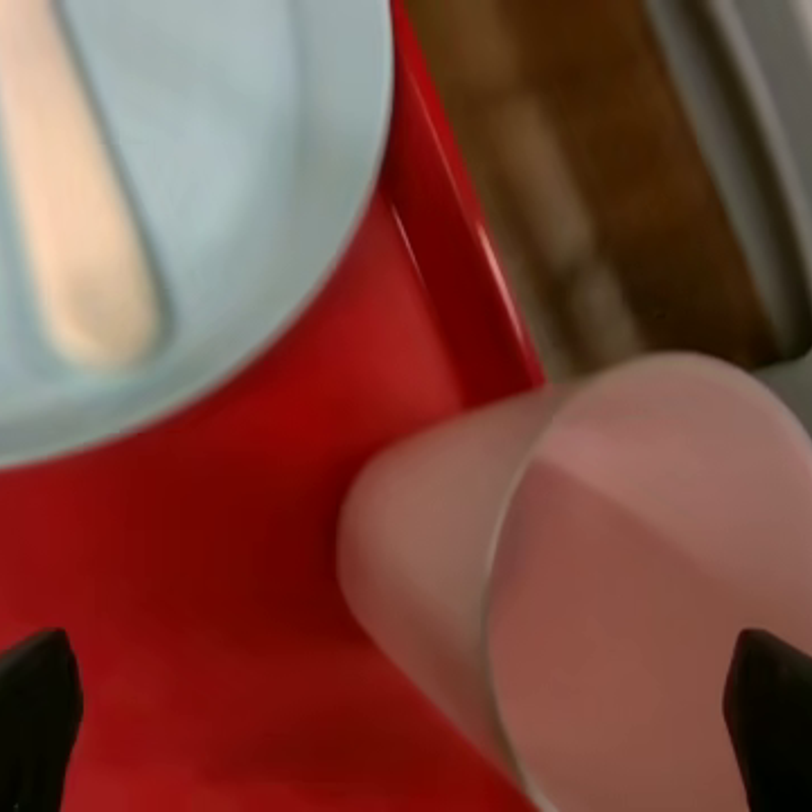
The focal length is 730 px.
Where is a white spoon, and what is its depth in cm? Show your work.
Position in the image: (84, 251)
Endpoints: (13, 193), (114, 170)
Span in pixels = sqrt((114 - 13)^2 + (193 - 170)^2) = 104 px
Real span ≈ 2.0 cm
Depth = focal length * real span / span in pixels = 730 * 2.0 / 104 = 14.0 cm
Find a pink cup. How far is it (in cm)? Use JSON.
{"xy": [592, 528], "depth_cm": 16.4}
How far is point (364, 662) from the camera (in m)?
0.178
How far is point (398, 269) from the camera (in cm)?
18.6
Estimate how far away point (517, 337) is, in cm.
18.1
